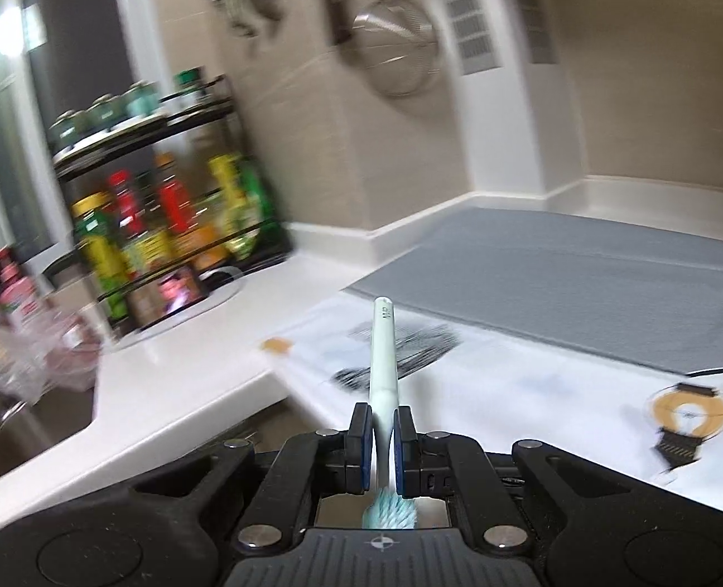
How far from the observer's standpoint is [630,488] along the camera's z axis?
6.1 centimetres

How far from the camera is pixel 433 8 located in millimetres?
581

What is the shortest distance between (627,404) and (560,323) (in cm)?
13.3

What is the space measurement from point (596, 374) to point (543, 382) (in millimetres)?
43

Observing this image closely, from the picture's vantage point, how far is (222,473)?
0.241ft

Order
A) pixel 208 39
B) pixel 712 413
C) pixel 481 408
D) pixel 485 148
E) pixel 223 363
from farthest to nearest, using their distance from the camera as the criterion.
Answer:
pixel 208 39
pixel 485 148
pixel 223 363
pixel 481 408
pixel 712 413

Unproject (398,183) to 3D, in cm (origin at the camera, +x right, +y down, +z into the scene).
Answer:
(5.5, -16.9, 62.8)

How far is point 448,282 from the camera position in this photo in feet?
1.646

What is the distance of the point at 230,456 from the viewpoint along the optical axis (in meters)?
0.082

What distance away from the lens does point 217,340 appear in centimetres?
56.9

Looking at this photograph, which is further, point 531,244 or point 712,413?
point 531,244

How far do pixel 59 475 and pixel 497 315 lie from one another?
494 mm

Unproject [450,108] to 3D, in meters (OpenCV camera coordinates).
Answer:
(0.145, -0.312, 0.648)

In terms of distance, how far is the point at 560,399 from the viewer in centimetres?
26.0

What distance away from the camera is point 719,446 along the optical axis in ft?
0.531

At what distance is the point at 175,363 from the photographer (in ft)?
1.795

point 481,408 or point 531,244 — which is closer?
point 481,408

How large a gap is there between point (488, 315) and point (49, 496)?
48.9 centimetres

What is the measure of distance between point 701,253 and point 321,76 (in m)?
0.559

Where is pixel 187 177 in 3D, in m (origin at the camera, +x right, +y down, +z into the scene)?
(-0.356, -0.239, 0.787)

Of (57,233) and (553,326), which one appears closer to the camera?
(553,326)

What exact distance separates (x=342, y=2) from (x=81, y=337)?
0.721 m

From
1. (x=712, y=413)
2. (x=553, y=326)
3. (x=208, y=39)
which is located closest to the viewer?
(x=712, y=413)
